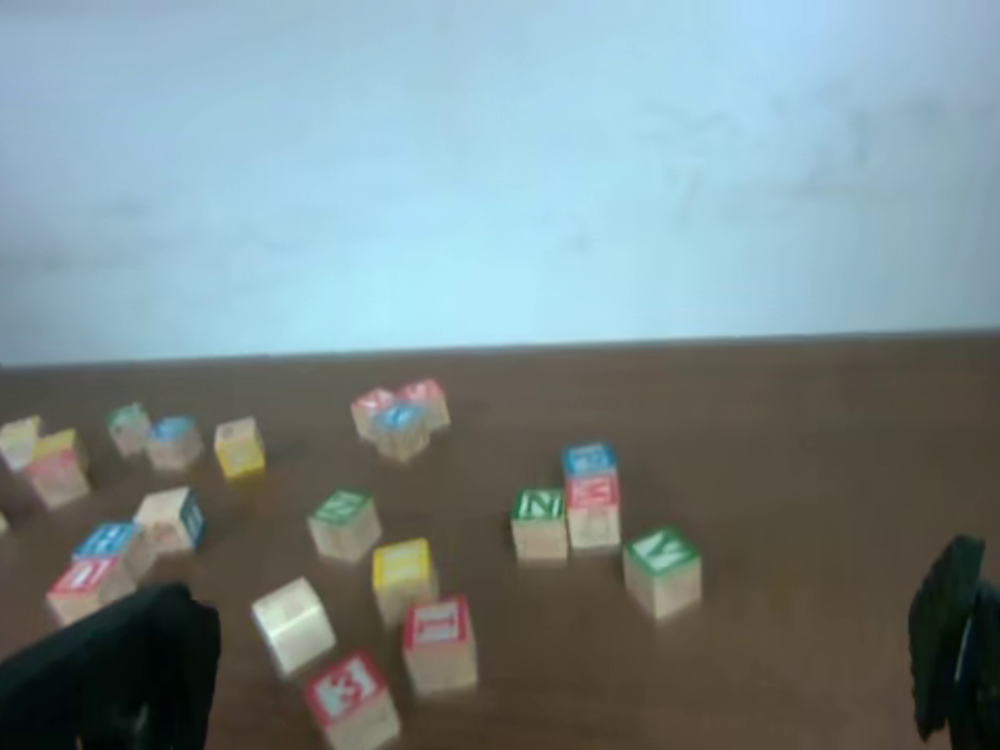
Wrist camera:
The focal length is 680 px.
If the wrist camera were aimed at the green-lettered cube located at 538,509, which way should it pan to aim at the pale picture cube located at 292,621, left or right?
left

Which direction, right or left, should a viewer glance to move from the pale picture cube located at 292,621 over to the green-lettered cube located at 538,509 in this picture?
right

